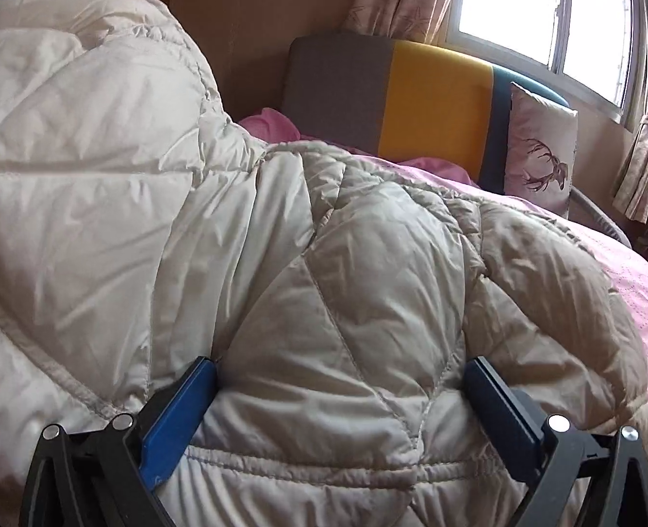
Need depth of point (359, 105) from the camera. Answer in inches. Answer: Approx. 37.6 inches.
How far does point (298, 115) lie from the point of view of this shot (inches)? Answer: Approx. 39.4 inches.
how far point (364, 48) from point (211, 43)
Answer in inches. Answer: Approx. 31.5 inches.
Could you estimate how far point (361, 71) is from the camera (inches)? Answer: Approx. 36.0 inches.
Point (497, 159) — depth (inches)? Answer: Approx. 36.0 inches.
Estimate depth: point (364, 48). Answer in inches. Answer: Approx. 35.0 inches.
